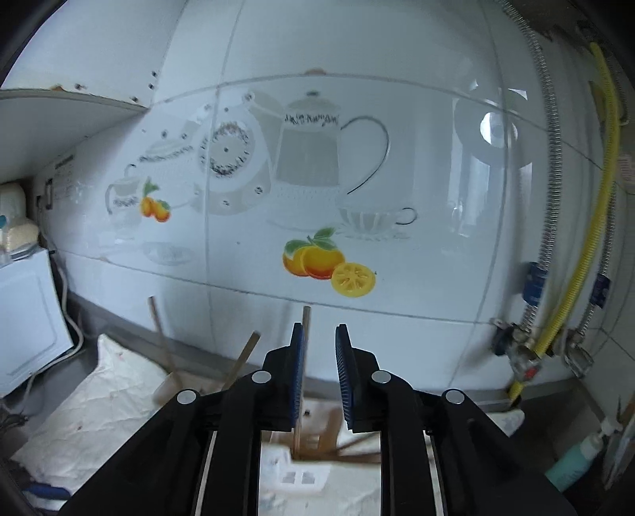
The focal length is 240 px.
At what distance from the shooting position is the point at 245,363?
31.0cm

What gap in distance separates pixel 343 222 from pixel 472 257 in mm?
144

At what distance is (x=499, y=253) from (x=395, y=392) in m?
0.236

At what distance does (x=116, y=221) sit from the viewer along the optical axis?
0.960 feet

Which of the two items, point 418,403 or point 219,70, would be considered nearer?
point 418,403

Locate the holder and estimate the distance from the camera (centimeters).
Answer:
(297, 476), 19.2 centimeters

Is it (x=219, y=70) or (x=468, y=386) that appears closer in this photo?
(x=219, y=70)

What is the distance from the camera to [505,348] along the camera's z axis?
0.221 metres

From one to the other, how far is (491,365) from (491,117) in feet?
1.006

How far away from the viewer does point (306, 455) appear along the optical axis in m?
0.189

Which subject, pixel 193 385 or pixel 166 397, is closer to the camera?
pixel 166 397

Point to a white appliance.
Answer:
(24,317)

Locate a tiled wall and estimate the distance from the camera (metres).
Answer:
(357, 79), 0.190 metres

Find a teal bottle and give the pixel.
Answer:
(571, 460)

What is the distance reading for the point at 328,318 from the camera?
0.885 ft

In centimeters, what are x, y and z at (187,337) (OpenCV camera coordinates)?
(-19.6, 10.1, 32.3)

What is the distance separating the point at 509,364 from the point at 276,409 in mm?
345

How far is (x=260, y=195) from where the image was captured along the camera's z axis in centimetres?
24.3

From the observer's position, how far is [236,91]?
0.696 feet

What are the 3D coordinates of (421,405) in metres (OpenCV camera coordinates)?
(0.033, 0.043, 0.064)

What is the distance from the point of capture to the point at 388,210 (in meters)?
0.225
